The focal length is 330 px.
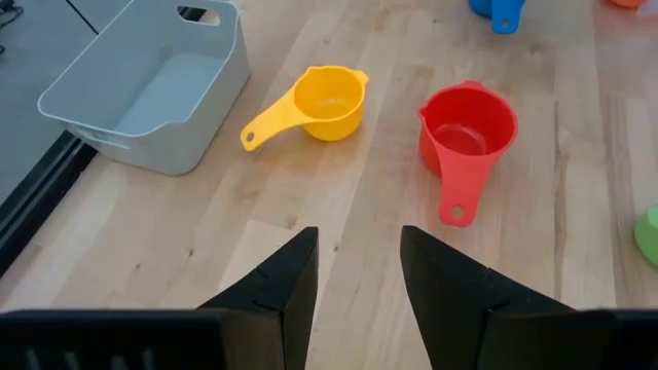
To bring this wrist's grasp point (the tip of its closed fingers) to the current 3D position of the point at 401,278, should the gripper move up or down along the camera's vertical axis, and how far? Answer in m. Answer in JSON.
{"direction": "down", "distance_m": 0.060}

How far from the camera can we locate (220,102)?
1.217 feet

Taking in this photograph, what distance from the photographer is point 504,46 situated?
0.424 metres

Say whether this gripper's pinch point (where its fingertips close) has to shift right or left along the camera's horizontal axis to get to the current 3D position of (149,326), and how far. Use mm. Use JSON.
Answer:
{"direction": "left", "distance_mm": 29}

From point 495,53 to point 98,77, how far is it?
47.0 cm

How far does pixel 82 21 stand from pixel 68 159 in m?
2.250

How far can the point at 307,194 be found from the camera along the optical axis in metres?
0.339

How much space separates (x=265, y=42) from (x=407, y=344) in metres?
0.410

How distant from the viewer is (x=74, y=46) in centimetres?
188.5

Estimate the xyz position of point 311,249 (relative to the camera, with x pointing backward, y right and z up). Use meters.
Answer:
(-0.087, -0.005, -0.016)

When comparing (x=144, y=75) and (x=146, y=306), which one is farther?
(x=144, y=75)

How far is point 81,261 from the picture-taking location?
321 mm

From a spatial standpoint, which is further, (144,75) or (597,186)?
(144,75)

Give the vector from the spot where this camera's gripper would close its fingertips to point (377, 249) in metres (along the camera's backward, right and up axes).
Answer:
(-0.197, 0.032, -0.037)

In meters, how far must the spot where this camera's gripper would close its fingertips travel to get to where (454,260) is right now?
0.036

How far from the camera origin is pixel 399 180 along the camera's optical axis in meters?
0.340

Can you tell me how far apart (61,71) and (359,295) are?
2238mm

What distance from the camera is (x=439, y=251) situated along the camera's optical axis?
0.279ft

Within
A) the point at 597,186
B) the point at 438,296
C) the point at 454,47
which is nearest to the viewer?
the point at 438,296

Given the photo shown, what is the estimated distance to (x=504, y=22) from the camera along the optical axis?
399 millimetres

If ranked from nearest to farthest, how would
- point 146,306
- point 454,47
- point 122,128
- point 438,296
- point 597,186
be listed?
point 438,296 < point 146,306 < point 597,186 < point 122,128 < point 454,47

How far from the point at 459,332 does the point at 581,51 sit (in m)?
0.489

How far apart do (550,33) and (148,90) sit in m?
0.528

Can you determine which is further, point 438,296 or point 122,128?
point 122,128

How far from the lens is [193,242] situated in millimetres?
323

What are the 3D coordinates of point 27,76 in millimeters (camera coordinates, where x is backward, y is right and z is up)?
(-1783, -1647, 606)

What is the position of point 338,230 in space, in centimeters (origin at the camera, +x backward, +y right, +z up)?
(-31.8, 0.7, -4.0)
